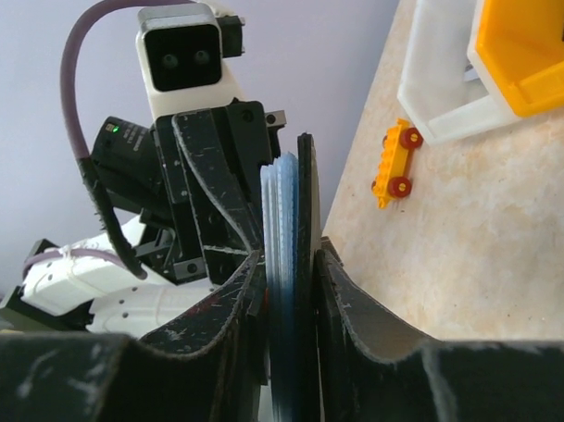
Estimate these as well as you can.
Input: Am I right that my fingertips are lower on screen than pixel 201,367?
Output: No.
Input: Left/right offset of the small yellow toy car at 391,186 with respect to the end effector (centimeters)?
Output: 11.4 cm to the right, roughly.
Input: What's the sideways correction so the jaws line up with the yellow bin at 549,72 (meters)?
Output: 0.175 m to the right or so.
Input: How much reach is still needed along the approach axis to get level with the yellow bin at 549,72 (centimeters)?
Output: I'd say 16.5 cm.
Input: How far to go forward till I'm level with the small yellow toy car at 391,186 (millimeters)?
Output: 257 mm forward.
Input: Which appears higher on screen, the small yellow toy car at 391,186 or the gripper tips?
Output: In the picture, the small yellow toy car at 391,186 appears higher than the gripper tips.
